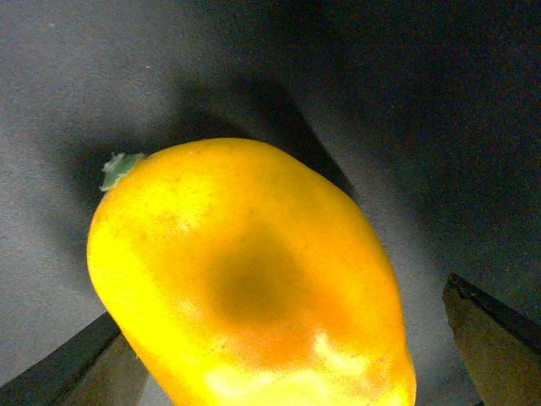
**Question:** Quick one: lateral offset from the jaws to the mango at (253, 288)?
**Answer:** Left: 0.011 m.

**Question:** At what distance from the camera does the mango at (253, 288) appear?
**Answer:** 0.067 m.

